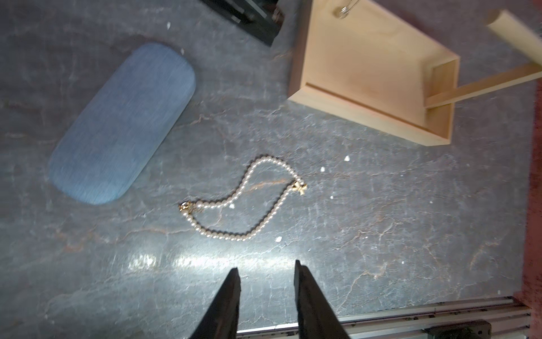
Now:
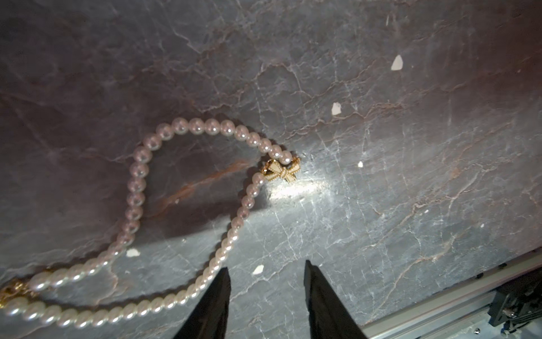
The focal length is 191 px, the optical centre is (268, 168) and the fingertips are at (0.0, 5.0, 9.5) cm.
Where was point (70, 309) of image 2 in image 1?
[197, 225]
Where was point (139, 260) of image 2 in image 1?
[233, 211]
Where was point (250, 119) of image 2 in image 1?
[291, 163]
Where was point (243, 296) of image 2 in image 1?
[268, 254]
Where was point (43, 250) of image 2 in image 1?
[204, 192]
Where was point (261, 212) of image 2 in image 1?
[286, 205]
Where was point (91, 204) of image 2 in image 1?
[228, 178]
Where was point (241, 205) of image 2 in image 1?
[279, 198]
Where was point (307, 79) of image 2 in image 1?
[312, 155]
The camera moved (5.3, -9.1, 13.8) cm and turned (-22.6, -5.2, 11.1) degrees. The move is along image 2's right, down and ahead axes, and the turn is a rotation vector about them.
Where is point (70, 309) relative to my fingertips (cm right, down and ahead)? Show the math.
In image 1: (197, 225)
Lens distortion: small
Corrected for the turn = (197, 225) rotated by (22.6, 5.2, -11.1) degrees = (223, 158)
Shift in x = 223 - 70 = 153 px
Pixels from centre = 223 - 268 = -45 px
Depth = (focal length * move right - pixels from centre * move ahead) / shift = (191 * 5.3 - (-45) * 13.8) / 153 = (1012.3 - (-621)) / 153 = 1633.3 / 153 = 10.7 cm
Right of the camera ~ -11.2 cm
Down from the camera ~ 7.4 cm
Offset = (right, down, depth) - fingertips = (-11.2, 7.4, 10.7) - (0.0, 5.0, 9.5) = (-11.2, 2.4, 1.2) cm
If I closed now, would that point be between the fingertips? no
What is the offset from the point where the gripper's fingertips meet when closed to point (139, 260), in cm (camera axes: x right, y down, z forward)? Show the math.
In image 1: (233, 211)
Lens distortion: small
Corrected for the turn = (233, 211) rotated by (22.6, 5.2, -11.1) degrees = (253, 139)
Shift in y = 139 - 260 = -121 px
Pixels from centre = 139 - 168 = -29 px
Depth = (focal length * move down - pixels from centre * move ahead) / shift = (191 * (-9.1) - (-29) * 13.8) / (-121) = (-1738.1 - (-400.2)) / (-121) = -1337.9 / (-121) = 11.1 cm
Right of the camera ~ -7.5 cm
Down from the camera ~ 5.0 cm
Offset = (right, down, depth) - fingertips = (-7.5, 5.0, 11.1) - (0.0, 5.0, 9.5) = (-7.5, 0.0, 1.6) cm
If I closed now, would that point be between the fingertips? no
